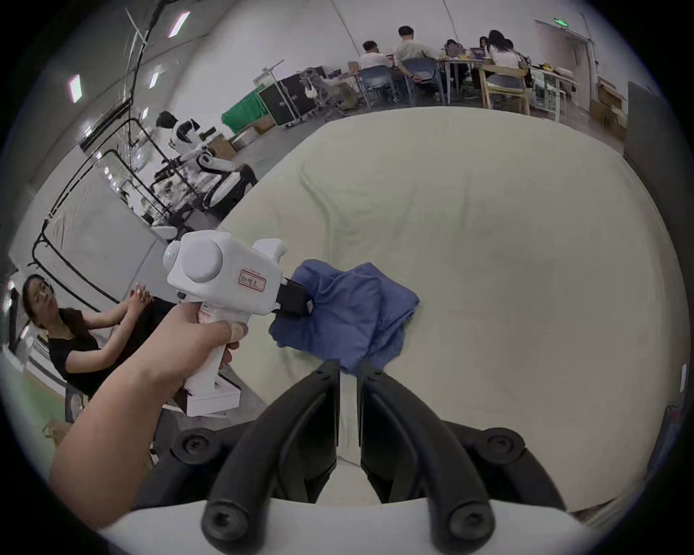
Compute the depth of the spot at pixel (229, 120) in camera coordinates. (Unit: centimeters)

564.1 cm

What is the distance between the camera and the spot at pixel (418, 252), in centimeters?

38.7 cm

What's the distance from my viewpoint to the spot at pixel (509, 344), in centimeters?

24.0 cm

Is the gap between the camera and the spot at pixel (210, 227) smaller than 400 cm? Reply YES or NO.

YES

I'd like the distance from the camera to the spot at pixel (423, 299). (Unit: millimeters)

336 mm

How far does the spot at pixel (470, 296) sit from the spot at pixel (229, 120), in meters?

9.500 m

